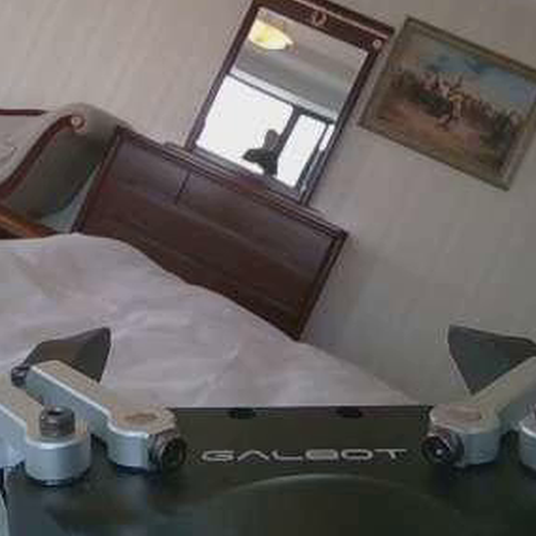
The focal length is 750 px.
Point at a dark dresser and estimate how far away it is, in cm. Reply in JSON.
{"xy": [206, 223], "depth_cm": 328.8}
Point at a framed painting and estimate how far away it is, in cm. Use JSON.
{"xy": [461, 104], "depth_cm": 363.0}
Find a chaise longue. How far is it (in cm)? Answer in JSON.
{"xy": [31, 157], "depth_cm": 314.5}
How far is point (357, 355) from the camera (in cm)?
362.6
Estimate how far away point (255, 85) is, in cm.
374.1
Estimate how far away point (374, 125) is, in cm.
367.7
